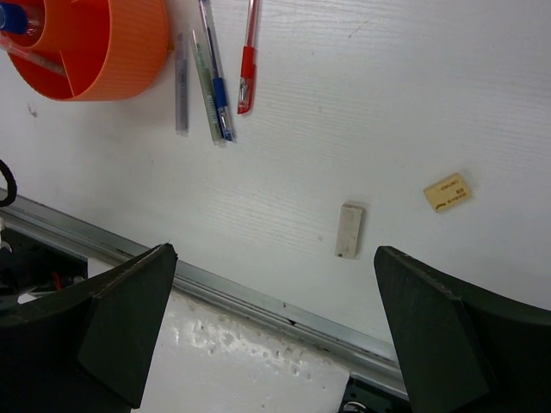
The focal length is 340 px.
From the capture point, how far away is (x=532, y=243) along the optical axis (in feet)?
0.928

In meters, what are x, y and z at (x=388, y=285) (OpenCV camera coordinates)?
(0.045, 0.031, 0.131)

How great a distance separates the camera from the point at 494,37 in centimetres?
25.7

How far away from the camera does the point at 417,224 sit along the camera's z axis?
0.316 metres

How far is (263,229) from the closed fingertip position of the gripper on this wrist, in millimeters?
233

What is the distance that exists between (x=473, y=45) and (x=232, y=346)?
419 mm

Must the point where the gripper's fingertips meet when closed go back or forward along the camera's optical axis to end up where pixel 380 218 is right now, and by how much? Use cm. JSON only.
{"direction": "forward", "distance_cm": 17.8}

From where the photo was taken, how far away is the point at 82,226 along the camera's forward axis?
1.657 feet

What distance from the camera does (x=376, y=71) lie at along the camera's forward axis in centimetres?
29.5

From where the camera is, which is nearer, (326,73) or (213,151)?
(326,73)

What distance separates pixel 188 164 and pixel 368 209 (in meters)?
0.210

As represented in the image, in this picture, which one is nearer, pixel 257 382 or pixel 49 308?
pixel 49 308

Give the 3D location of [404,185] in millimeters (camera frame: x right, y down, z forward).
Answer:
(121, -18, 311)

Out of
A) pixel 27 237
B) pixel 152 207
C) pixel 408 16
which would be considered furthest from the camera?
pixel 27 237

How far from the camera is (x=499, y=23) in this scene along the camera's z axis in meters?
0.254

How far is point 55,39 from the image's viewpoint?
0.286 m

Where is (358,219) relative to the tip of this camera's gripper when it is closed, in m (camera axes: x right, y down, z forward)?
(0.083, -0.007, 0.179)

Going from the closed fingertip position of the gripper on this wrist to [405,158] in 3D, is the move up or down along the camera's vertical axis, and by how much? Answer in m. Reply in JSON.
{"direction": "up", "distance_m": 0.063}

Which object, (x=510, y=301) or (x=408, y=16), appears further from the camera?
(x=408, y=16)

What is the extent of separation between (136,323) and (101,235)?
0.435 meters

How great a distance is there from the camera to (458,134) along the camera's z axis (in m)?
0.283

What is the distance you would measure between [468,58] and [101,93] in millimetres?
324

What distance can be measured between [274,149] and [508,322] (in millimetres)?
302

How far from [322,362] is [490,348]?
36.3 centimetres

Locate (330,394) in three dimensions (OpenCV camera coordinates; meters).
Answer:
(0.069, 0.227, 0.403)

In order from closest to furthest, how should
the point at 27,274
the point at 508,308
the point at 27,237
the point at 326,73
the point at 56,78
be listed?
the point at 508,308 → the point at 326,73 → the point at 56,78 → the point at 27,274 → the point at 27,237

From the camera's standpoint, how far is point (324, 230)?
353mm
